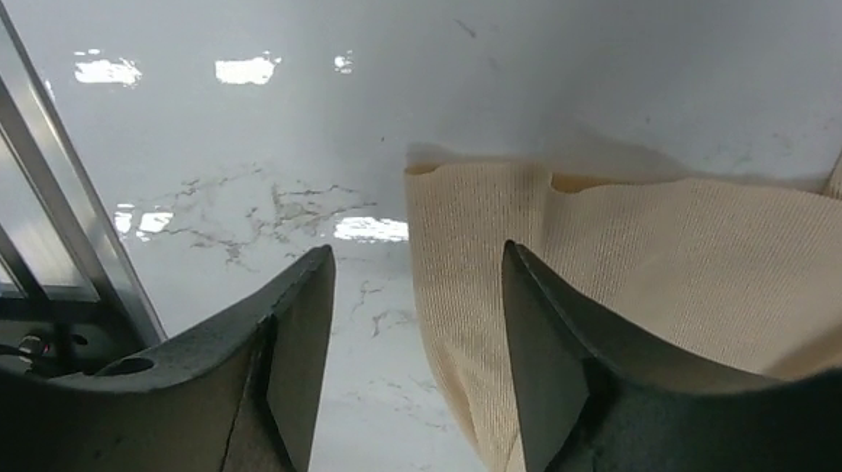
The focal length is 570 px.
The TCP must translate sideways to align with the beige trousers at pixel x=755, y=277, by 4 inches to the right.
